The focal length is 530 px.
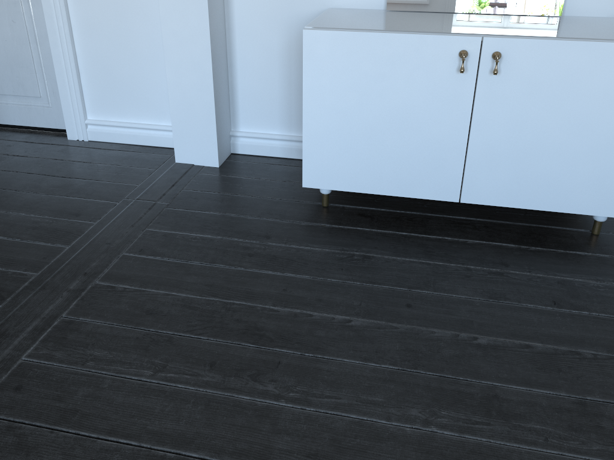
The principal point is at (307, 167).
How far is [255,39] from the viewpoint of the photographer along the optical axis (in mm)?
2457

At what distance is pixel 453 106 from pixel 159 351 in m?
1.22

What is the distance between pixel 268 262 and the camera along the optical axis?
182cm

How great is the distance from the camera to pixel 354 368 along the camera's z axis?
1379 mm

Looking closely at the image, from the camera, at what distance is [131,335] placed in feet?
4.88

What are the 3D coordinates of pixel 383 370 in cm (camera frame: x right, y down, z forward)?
(20, 53, 137)

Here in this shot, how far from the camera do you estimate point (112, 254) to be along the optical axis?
185 cm

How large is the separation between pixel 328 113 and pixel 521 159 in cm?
70

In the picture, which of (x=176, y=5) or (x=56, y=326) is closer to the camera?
(x=56, y=326)

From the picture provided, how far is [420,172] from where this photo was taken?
1.96 metres

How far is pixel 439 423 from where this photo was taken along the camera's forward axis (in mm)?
1224

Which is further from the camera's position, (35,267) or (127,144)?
(127,144)

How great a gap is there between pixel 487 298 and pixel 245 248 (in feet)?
2.73

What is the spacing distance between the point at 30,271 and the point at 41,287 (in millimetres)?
125

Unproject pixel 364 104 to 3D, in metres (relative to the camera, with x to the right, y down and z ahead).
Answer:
(0.21, -0.22, 1.89)

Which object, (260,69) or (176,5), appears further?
(260,69)

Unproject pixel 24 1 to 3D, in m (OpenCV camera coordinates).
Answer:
(-1.44, -0.84, 2.69)

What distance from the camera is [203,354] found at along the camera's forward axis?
1422mm

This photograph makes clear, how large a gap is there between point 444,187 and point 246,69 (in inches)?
44.2

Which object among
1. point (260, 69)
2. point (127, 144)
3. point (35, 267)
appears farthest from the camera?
point (127, 144)

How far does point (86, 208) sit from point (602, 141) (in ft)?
6.40

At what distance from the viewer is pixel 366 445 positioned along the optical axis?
3.85 feet

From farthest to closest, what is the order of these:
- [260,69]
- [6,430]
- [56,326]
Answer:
[260,69] → [56,326] → [6,430]
